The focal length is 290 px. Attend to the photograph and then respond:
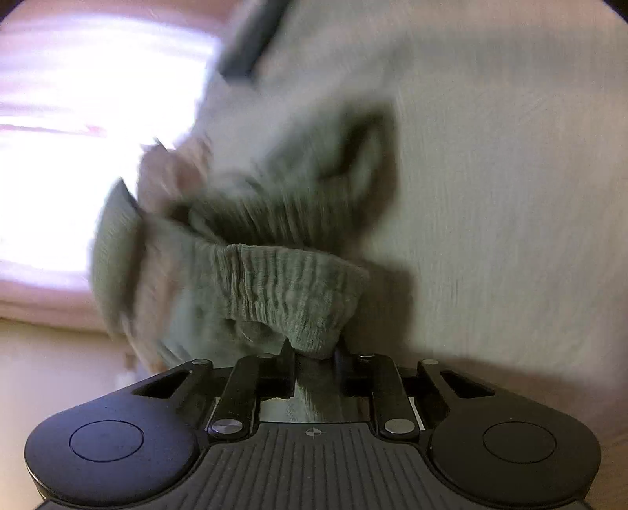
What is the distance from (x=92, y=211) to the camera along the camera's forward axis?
142.0 cm

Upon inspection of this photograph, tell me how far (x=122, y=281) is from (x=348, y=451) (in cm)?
86.6

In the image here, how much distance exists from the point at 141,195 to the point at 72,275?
5.083ft

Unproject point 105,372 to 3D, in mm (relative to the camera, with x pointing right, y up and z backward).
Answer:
(-1521, -689, -1609)

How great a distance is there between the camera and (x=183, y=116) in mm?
1425

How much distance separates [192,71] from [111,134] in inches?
23.82

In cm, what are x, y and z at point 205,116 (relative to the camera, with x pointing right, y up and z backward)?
(-28.6, 41.0, -62.9)

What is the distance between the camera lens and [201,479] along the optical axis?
1.59 inches

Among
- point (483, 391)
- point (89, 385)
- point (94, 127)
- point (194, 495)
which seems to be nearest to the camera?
point (194, 495)

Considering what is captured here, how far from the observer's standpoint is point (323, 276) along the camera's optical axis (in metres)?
0.121

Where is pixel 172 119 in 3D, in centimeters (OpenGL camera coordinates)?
(-86.2, 93.9, -140.3)

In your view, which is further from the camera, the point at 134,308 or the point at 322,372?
the point at 134,308

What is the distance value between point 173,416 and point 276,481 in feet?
0.098

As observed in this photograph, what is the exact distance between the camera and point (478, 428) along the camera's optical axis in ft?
0.170

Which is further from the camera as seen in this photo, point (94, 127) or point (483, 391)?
point (94, 127)

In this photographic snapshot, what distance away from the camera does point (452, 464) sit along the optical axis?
4.3 cm

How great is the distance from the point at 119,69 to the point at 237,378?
189.6 centimetres

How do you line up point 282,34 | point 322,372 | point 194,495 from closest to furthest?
point 194,495 → point 322,372 → point 282,34

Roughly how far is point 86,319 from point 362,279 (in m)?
2.436

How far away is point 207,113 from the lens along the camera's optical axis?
2.039ft

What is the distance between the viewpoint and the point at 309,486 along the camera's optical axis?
0.042 meters

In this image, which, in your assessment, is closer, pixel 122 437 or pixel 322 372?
pixel 122 437

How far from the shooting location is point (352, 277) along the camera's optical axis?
123mm
